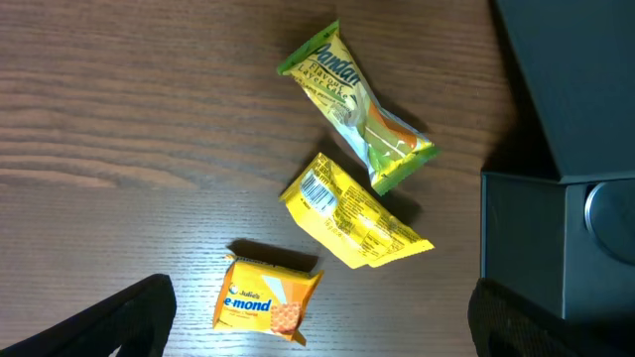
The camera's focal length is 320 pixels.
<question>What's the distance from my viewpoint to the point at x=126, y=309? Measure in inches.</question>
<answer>2.9 inches</answer>
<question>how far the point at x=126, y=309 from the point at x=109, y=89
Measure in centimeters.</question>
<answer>21.0 centimeters</answer>
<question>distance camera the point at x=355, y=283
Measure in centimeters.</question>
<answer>26.7 centimeters</answer>
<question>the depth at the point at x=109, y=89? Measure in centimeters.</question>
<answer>22.8 centimeters</answer>
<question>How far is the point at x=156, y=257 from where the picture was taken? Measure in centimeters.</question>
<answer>24.7 centimeters</answer>
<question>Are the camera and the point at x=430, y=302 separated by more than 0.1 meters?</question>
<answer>yes</answer>
